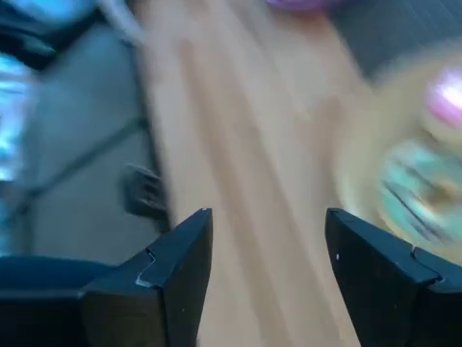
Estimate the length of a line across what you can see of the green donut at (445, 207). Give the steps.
True size ≈ 7.4 cm
Edges: (438, 245), (453, 151)
Size in the image = √((453 − 438)² + (245 − 151)²) = 95 px
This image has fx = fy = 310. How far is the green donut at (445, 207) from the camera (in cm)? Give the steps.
Distance from the camera = focal length × true size ÷ size in the image = 310 × 7.4 ÷ 95 = 24.1 cm
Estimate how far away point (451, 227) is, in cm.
23.4
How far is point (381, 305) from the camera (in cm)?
7.3
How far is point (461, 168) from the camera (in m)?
0.24
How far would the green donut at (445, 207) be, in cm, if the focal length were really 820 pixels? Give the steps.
Distance from the camera = focal length × true size ÷ size in the image = 820 × 7.4 ÷ 95 = 63.9 cm
